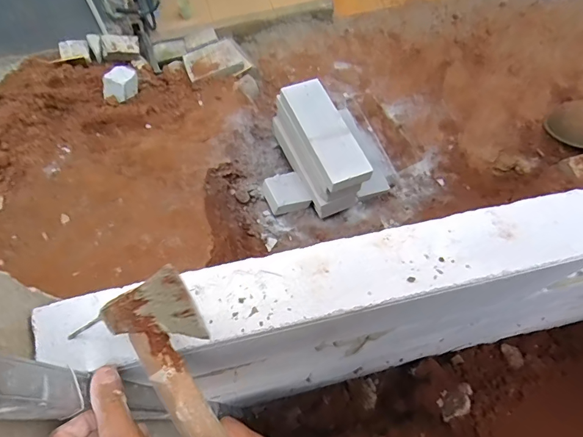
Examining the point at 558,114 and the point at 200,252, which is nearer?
the point at 200,252

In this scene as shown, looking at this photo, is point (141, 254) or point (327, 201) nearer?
point (141, 254)

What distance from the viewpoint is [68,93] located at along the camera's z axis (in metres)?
2.03

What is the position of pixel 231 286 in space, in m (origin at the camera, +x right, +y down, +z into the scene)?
(-0.059, 0.067, 0.405)

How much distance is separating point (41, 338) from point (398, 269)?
1.134 feet

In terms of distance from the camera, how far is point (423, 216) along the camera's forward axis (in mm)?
2207

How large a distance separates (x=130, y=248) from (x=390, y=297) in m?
1.33

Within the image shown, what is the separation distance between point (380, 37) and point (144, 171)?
178.3cm

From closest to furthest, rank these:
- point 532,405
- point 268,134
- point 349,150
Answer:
point 532,405 < point 349,150 < point 268,134

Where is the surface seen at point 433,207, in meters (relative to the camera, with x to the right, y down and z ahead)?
(0.764, -0.061, 2.223)

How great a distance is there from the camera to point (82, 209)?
1584 millimetres

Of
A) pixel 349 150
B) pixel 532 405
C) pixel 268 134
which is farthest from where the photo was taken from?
pixel 268 134

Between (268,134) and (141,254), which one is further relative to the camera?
(268,134)

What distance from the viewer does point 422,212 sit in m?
2.22

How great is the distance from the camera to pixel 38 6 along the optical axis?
7.429 ft

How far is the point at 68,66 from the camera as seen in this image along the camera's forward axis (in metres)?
2.31

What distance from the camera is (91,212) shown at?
1578 millimetres

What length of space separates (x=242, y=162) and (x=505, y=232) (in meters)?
1.69

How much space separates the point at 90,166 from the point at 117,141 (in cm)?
27.5

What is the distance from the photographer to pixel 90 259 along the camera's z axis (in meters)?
1.55

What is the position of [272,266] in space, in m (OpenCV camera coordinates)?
(-0.019, 0.048, 0.415)

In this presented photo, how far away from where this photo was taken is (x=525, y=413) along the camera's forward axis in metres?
1.36

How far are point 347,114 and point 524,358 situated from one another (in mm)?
1537
